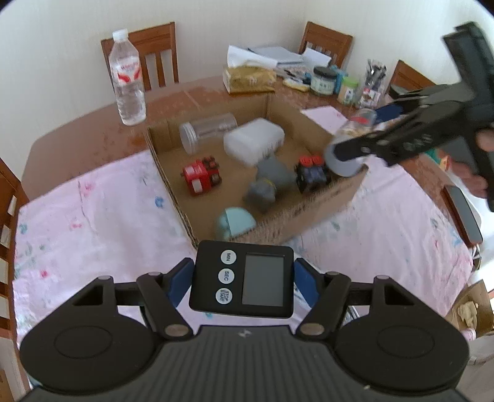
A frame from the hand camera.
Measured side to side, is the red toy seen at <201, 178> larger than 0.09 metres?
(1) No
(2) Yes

(1)

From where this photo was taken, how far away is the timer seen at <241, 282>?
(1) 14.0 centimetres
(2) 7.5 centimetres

(1)

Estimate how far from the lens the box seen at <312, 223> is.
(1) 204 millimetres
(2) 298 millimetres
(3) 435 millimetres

(2)

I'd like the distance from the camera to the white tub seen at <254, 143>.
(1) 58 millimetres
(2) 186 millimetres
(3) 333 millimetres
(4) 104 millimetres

(3)

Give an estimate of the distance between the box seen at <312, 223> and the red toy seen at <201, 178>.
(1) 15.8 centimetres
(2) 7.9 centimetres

(1)

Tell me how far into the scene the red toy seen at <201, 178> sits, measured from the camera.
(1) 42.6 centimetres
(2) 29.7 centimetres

(2)

